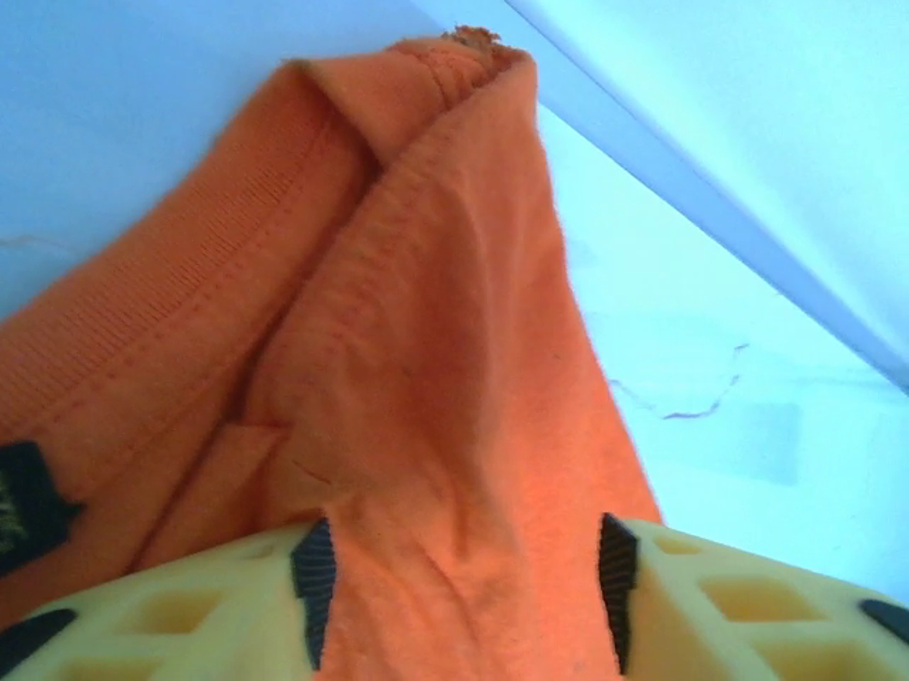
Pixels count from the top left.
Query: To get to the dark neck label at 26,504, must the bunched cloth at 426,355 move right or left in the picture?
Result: Left.
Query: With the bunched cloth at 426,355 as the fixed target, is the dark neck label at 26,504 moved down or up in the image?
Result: Up.
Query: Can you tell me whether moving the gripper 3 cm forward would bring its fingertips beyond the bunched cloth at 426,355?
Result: Yep.
